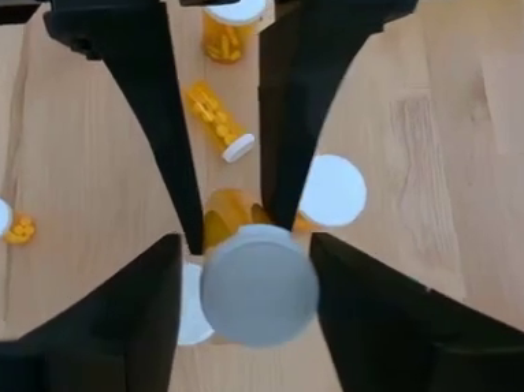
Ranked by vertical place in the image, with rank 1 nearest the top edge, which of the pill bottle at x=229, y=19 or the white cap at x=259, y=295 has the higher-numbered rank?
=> The white cap
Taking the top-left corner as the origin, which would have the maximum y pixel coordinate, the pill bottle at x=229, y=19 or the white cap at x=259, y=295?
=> The white cap
